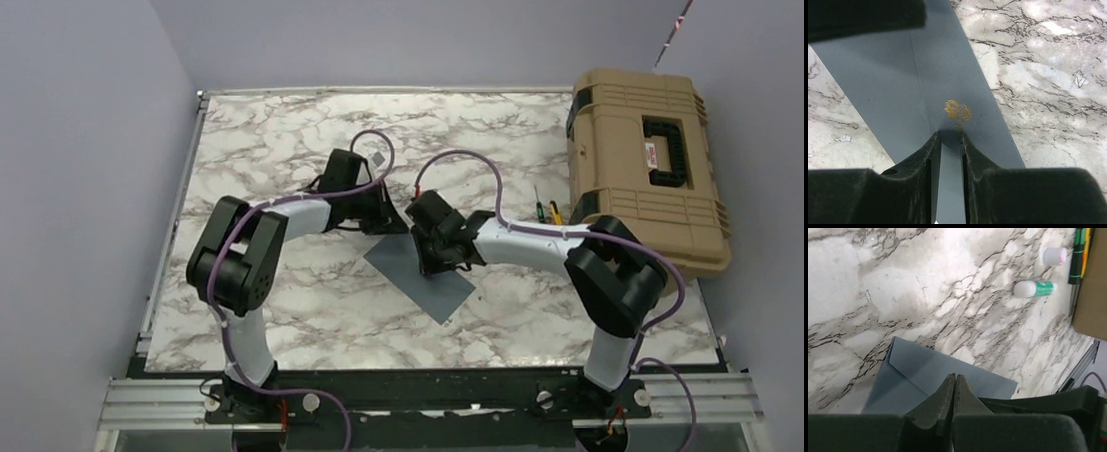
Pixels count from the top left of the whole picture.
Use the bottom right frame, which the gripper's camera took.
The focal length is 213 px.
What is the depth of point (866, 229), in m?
0.109
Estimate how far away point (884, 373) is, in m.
0.144
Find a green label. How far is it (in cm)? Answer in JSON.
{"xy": [1044, 287], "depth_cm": 24.3}
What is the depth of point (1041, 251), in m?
0.252
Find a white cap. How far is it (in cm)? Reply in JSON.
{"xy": [1054, 255], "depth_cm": 25.2}
